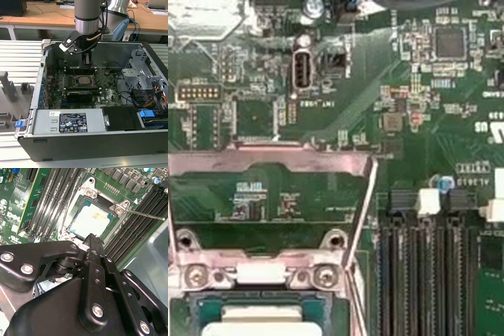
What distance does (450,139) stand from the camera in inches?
9.18

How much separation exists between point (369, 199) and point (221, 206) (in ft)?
0.177

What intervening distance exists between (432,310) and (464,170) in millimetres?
53

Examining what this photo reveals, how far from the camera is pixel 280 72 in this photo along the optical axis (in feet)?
0.735

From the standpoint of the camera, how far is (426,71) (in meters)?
0.234

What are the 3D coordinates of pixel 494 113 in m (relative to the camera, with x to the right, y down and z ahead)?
(0.058, -0.020, 0.237)

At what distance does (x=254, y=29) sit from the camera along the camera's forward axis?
0.223 meters

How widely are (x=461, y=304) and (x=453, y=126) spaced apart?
6.6 centimetres

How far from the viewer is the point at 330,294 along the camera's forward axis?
217 mm

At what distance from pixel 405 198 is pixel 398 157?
0.063ft

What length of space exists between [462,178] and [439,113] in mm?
26

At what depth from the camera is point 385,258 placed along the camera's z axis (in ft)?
0.734

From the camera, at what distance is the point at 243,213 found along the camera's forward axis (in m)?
0.218

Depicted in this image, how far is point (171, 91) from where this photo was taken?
8.52 inches

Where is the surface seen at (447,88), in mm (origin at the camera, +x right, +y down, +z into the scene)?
(41, -30, 235)

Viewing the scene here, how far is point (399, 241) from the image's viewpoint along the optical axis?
224 millimetres

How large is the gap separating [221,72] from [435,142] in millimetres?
84

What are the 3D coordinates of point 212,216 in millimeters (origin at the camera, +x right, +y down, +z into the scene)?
(-45, 18, 216)
